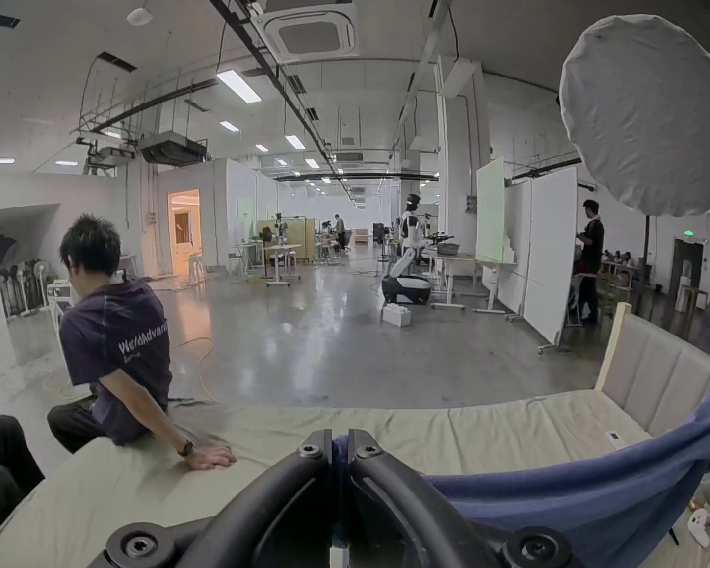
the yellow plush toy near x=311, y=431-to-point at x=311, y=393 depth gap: yellow plush toy not found
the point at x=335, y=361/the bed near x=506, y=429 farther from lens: the point at x=335, y=361
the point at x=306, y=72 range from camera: 5.20 m
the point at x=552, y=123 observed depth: 5.22 m
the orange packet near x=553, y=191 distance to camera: no orange packet in view
